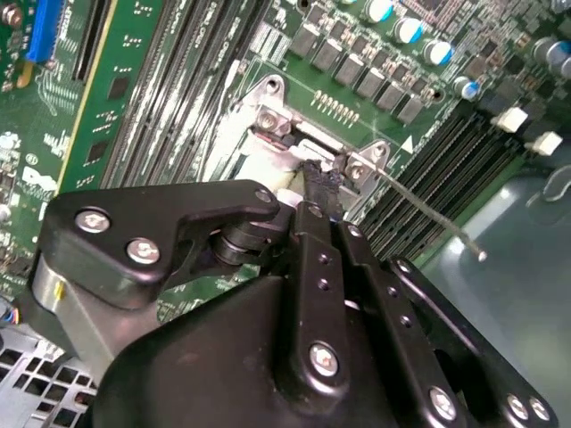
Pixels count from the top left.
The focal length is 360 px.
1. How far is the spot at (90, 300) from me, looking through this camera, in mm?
around 67 mm
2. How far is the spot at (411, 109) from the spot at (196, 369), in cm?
around 13.0 cm
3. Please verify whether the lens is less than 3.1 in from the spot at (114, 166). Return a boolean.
false
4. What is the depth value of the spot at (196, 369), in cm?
around 5.7 cm
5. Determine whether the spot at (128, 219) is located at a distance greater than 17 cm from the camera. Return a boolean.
false
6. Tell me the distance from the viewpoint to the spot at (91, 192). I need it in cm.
around 7.7 cm
